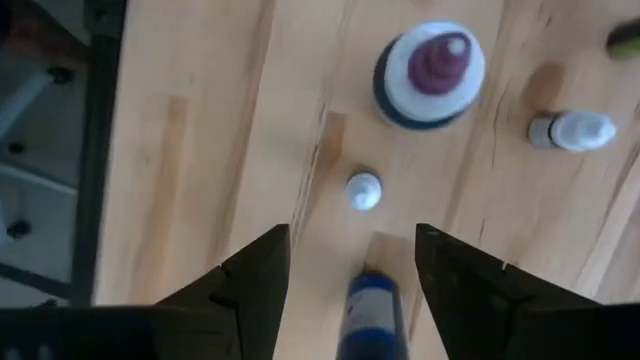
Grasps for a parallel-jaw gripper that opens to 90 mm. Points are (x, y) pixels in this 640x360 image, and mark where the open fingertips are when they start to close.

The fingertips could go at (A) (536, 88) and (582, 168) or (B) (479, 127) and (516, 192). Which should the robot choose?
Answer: A

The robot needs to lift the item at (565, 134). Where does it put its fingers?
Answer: [[550, 170], [560, 90]]

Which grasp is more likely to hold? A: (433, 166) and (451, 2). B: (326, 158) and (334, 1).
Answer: A

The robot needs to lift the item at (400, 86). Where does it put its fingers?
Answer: [[366, 27], [470, 145]]

